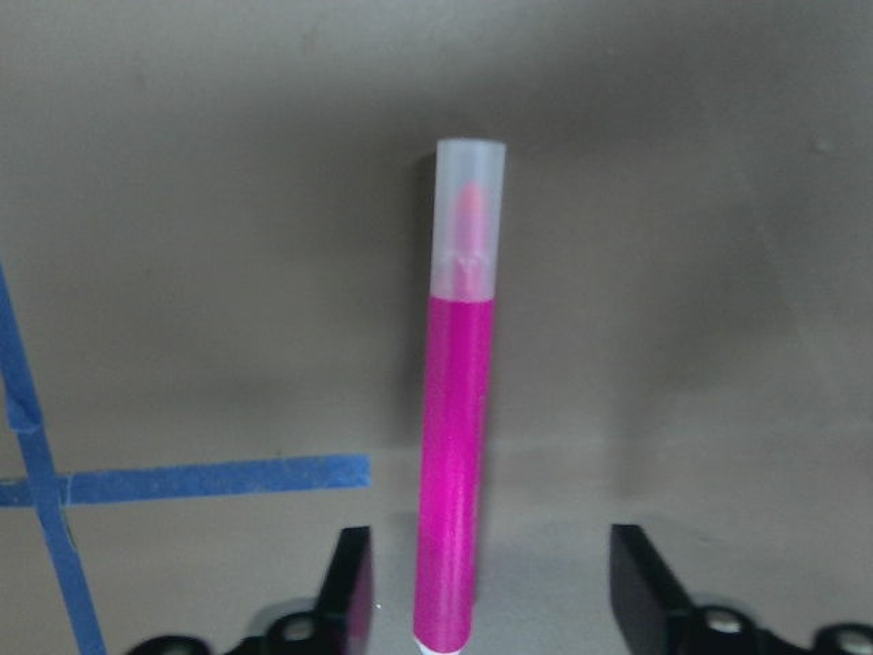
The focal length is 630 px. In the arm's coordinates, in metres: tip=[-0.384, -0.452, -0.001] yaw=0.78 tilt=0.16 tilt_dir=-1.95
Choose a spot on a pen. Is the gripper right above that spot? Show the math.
Pen: at (468, 163)
Going straight down, the gripper lands at: (492, 532)
Gap right in the picture ≈ -0.004 m
Gap up in the picture ≈ 0.097 m
Picture right, in the arm's axes = (cos(yaw), sin(yaw)) = (cos(0.78), sin(0.78)) = (0.711, 0.703)
Picture up, in the arm's axes = (-sin(yaw), cos(yaw)) = (-0.703, 0.711)
Move = gap right · picture right + gap up · picture up = -0.004 · (0.711, 0.703) + 0.097 · (-0.703, 0.711) = (-0.071, 0.066) m
Target = tip + move = (-0.384, -0.452) + (-0.071, 0.066) = (-0.455, -0.386) m
Length of the move = √((-0.071)² + 0.066²) = 0.097 m
Lined up (within 0.02 m)? 0.097 ≥ 0.02, so no
